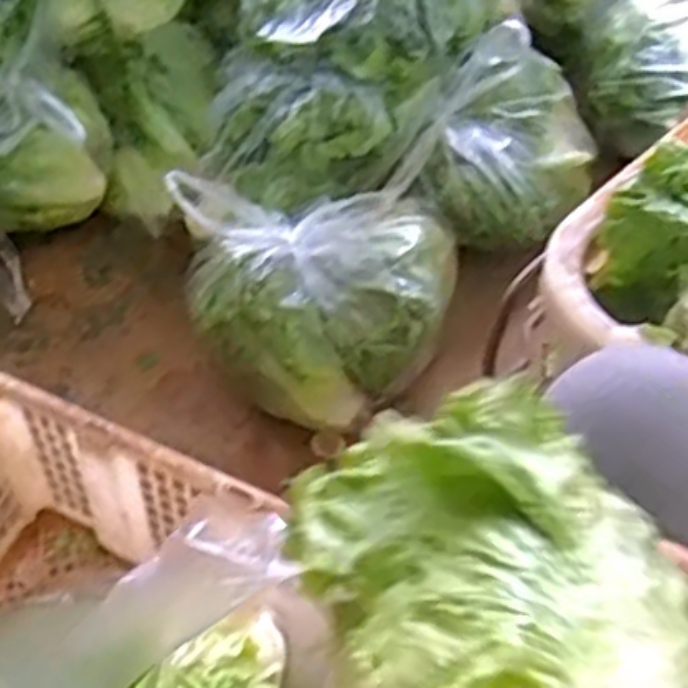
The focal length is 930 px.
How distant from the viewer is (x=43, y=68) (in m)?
1.02

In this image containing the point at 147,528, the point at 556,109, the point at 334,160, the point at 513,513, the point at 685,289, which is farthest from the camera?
the point at 556,109

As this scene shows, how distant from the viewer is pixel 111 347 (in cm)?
101.7

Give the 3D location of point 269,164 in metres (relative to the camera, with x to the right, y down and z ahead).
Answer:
(-0.078, -0.187, 0.974)

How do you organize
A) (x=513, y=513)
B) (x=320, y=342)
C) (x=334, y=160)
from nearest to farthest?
(x=513, y=513) < (x=320, y=342) < (x=334, y=160)

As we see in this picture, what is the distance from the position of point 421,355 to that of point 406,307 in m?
0.08

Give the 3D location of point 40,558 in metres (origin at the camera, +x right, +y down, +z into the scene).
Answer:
(-0.258, 0.182, 0.773)

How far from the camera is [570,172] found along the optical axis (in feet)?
3.52

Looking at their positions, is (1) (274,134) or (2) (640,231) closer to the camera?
(2) (640,231)

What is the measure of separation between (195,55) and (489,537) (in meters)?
0.90

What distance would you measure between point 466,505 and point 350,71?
73.4cm

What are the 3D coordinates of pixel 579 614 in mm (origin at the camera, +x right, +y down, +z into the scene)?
(67, 77, 266)

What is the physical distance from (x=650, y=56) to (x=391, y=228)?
0.40 meters

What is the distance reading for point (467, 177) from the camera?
3.241 ft

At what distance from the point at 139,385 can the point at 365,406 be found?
0.802 feet

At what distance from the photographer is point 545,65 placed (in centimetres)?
107.1

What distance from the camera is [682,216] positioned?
59.4cm

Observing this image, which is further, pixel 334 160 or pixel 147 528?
pixel 334 160

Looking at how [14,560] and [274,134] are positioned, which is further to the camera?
[274,134]

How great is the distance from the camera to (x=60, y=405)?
2.203 ft

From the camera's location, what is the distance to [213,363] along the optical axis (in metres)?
0.99

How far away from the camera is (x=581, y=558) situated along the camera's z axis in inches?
11.21

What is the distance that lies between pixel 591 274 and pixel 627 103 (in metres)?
0.56
